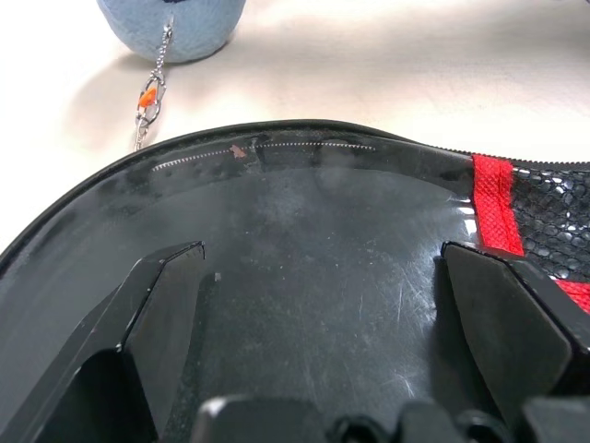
Estimate depth: the surface at <372, 283>. Give it in millimetres. 103 millimeters.
camera to the surface at <87, 117> distance pls
Give it in millimetres. 170 millimeters.
If I'm looking through this camera, how far away is the surface at <234, 82>? Give it in millimetres. 175 millimeters.
What's the distance from my viewpoint to the surface at <65, 357>? Give it in millimetres. 57 millimeters.
Which of these is closer to the viewer: the surface at <279, 148> or the surface at <194, 101>? The surface at <279, 148>.
